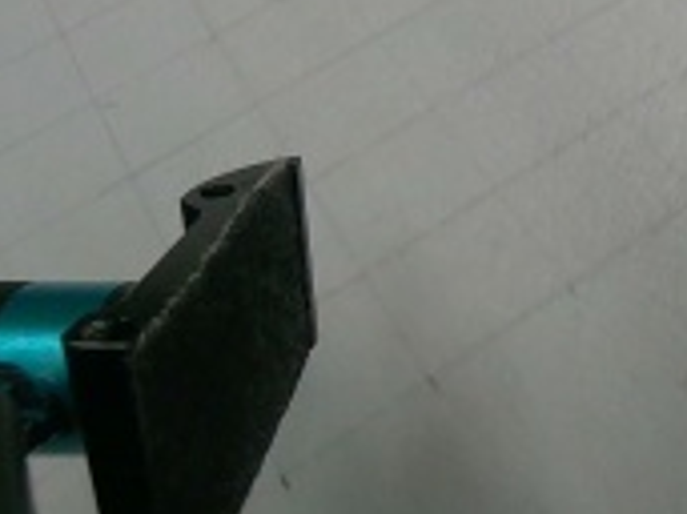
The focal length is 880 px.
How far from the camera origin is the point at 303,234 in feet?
0.336

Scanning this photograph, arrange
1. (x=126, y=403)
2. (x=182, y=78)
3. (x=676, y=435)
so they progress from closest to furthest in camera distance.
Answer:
(x=126, y=403)
(x=676, y=435)
(x=182, y=78)

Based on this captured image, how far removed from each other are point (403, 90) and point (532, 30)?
25 mm

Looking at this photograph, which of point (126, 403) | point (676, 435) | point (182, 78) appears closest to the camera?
point (126, 403)

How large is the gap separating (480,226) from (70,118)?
7.8 centimetres

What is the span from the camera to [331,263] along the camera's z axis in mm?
139

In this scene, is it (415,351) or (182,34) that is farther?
(182,34)

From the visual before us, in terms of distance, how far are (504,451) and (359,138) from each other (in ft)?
0.189

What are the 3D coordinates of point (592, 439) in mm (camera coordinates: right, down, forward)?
(33, 25, 115)

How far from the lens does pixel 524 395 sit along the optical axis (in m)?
0.121

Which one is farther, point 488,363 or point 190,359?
point 488,363

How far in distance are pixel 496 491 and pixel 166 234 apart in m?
0.068

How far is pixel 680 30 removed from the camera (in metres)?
0.139

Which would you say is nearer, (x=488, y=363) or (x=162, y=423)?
(x=162, y=423)

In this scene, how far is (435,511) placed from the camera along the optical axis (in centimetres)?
11.8

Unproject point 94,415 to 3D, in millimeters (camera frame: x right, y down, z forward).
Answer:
(-18, 11, 70)

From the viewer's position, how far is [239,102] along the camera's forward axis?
0.158 meters

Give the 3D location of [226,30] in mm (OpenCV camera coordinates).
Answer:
(-21, -42, 166)

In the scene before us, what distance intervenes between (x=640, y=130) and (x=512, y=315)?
3.7cm

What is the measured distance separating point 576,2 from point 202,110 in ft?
0.225

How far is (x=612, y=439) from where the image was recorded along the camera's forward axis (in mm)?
115

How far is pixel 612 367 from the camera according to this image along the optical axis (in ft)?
0.389

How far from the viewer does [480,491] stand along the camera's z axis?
0.117 metres
